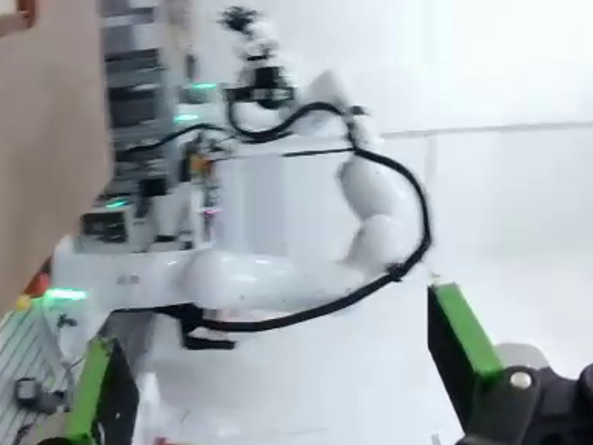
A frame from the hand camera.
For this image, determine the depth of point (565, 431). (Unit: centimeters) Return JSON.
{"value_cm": 10.1}
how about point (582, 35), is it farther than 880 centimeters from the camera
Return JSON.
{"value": false}
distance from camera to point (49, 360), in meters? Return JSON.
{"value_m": 1.034}
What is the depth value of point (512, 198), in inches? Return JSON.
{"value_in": 200.2}
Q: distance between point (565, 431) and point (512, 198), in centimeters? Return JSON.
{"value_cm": 537.4}
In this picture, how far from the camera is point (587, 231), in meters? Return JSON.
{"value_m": 5.236}
